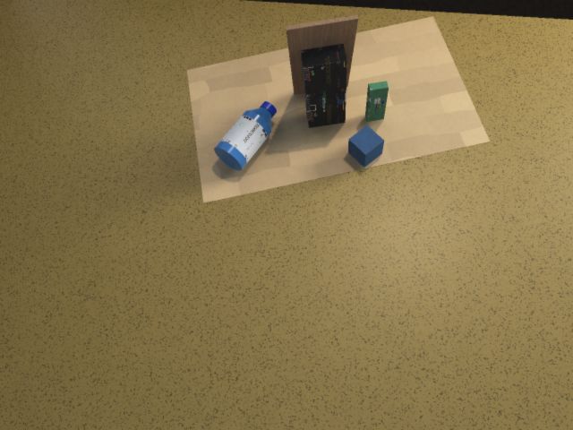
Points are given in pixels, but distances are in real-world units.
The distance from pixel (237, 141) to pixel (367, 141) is 8.7 in.
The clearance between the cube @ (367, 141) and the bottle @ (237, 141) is 5.5 in.
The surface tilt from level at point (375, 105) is 90 degrees.
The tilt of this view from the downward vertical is 25 degrees.
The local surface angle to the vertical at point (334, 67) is 1 degree.
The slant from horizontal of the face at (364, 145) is 1 degree.
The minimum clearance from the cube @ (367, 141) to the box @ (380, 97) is 1.4 in.
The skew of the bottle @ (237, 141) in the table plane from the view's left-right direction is 55 degrees.
